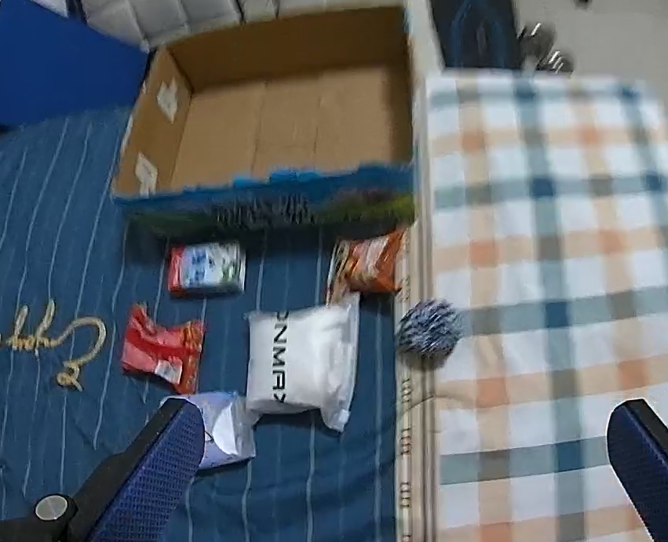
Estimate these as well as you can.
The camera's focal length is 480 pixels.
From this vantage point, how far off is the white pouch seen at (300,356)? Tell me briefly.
I'd estimate 44.5cm.
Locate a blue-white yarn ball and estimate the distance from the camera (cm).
(431,329), 43.7cm
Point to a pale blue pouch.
(225,427)
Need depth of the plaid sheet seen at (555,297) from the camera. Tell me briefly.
It's 45.9cm away.
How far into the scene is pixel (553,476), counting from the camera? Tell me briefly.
39.8cm, roughly.
